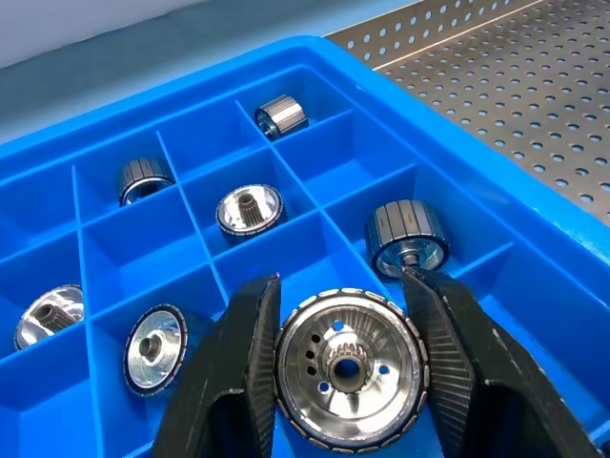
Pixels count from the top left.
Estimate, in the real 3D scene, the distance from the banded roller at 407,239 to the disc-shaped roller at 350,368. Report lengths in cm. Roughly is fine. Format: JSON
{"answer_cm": 8}

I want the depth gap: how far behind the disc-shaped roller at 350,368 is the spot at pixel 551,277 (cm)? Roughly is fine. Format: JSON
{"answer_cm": 4}

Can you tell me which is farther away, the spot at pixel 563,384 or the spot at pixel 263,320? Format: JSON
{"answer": "spot at pixel 563,384"}

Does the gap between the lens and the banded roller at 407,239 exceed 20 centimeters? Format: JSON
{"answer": false}

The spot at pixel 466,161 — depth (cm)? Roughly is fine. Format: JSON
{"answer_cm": 15}

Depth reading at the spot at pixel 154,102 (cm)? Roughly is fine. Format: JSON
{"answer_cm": 21}

